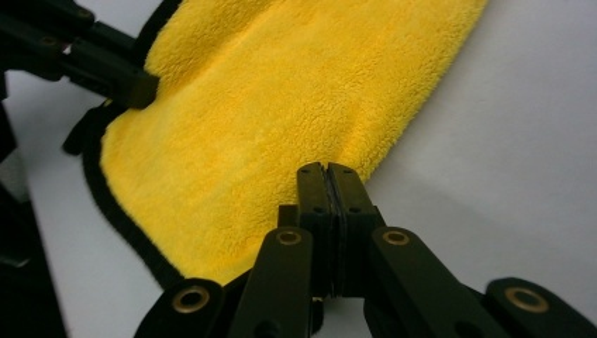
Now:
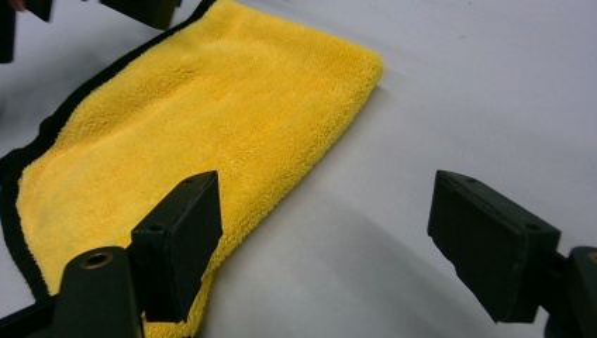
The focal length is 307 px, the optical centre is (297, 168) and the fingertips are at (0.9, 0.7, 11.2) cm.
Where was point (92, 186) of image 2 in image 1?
[181, 136]
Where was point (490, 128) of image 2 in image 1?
out of view
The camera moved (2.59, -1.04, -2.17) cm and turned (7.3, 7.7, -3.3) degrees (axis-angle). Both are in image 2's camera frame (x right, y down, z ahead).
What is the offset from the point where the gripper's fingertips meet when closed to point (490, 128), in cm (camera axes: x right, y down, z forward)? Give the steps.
In image 1: out of view, so can't triangulate
Depth ≈ 16.0 cm
Right of the camera = (x − centre x) × depth / focal length = (490 − 297) × 16.0 / 307 = 10.1 cm
Down from the camera = (y − centre y) × depth / focal length = (128 − 168) × 16.0 / 307 = -2.1 cm
Offset = (right, down, depth) − fingertips = (10.1, -2.1, 16.0) − (0.9, 0.7, 11.2) = (9.2, -2.8, 4.8) cm
Is that point where the fingertips would close? no
